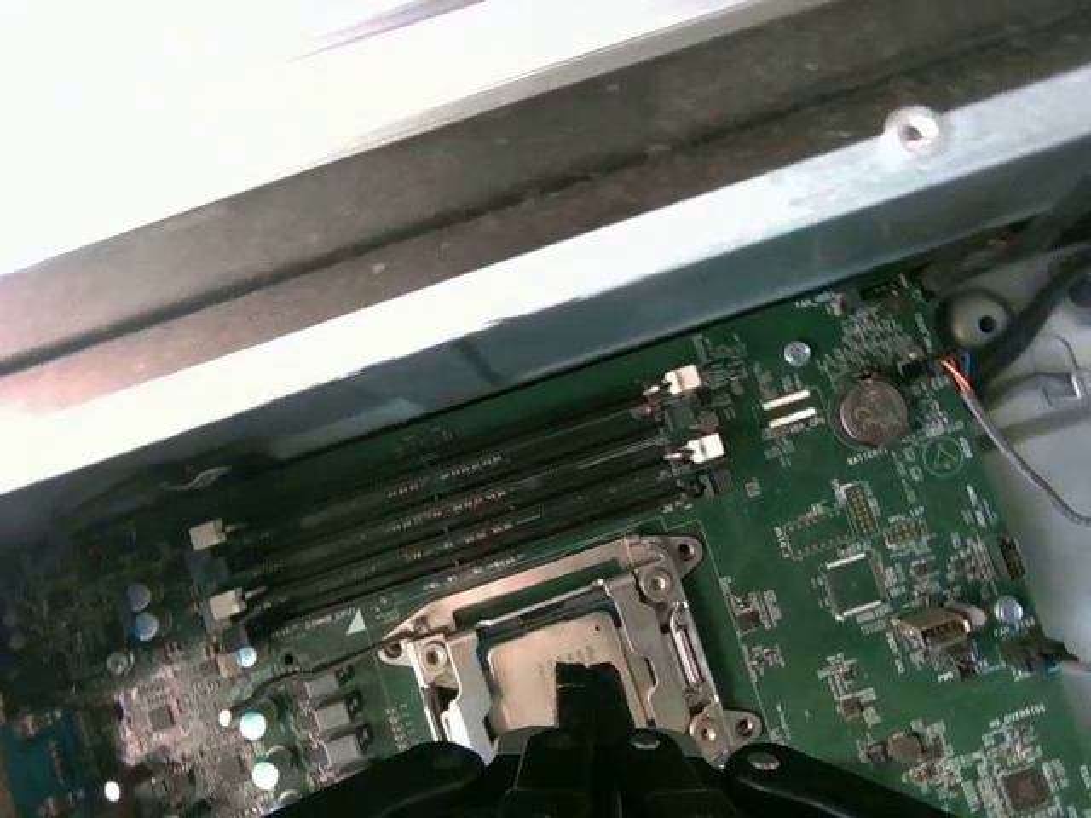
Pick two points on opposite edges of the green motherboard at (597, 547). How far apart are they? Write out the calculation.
True size ≈ 29.2 cm
Edge pixels: (66, 549), (1018, 547)
Apparent size = √((1018 − 66)² + (549 − 547)²) = 952 px
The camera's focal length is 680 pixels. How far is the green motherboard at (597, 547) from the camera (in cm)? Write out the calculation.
Distance from the camera = focal length × true size / apparent size = 680 × 29.2 / 952 = 20.9 cm
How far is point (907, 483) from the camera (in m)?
0.207
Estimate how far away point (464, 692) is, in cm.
19.4
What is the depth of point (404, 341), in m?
0.061
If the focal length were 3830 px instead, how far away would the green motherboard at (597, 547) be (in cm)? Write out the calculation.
Distance from the camera = focal length × true size / apparent size = 3830 × 29.2 / 952 = 117.5 cm
